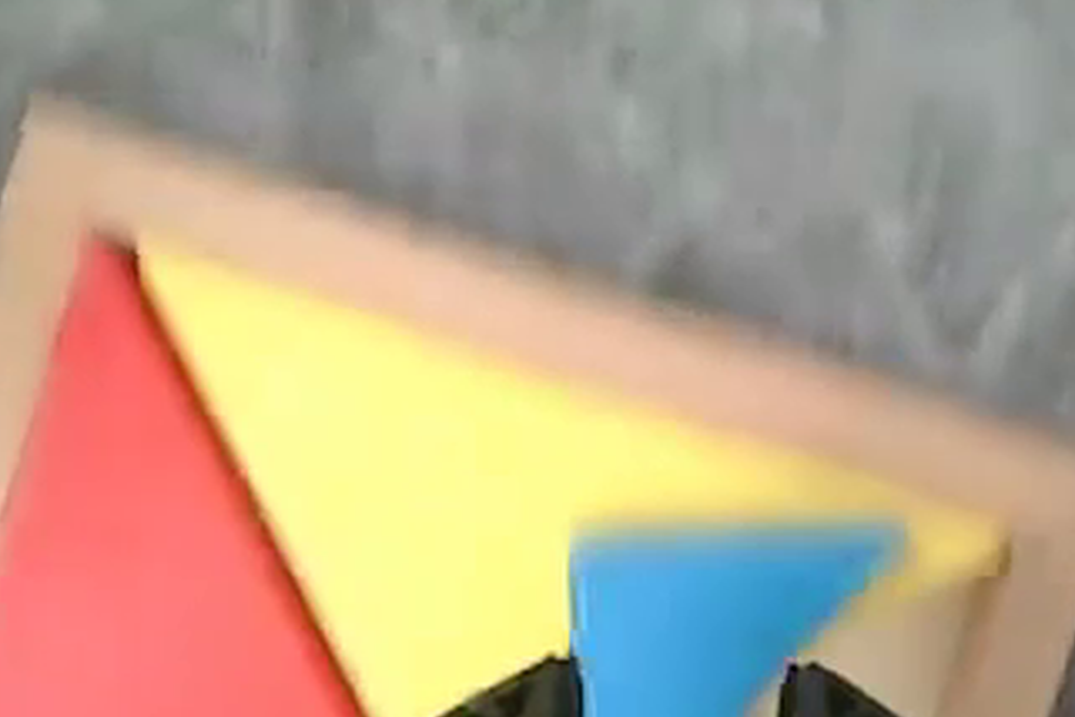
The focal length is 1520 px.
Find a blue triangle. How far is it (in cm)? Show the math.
Pixel: (688, 618)
Opposite edges: (577, 549), (749, 704)
Size in the image = sqrt((749 - 577)^2 + (704 - 549)^2) = 232 px
Real size ≈ 2.5 cm
Distance from the camera = focal length * real size / size in the image = 1520 * 2.5 / 232 = 16.4 cm
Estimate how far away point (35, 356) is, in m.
0.159
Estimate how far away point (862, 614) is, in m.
0.163
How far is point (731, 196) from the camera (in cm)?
16.5
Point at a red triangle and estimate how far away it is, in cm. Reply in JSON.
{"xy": [152, 701], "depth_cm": 15.9}
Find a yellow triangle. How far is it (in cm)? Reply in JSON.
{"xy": [426, 470], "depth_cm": 15.9}
